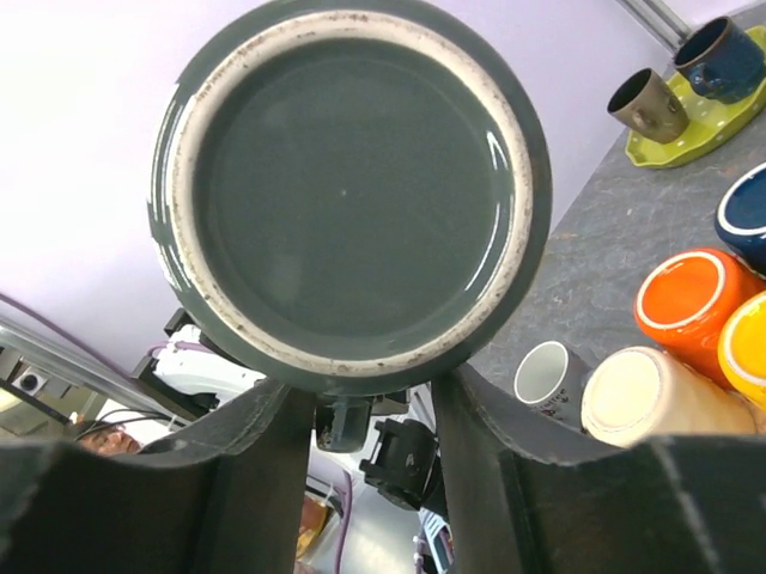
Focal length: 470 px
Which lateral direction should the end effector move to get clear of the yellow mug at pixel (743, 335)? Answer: Left
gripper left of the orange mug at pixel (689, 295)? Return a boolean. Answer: True
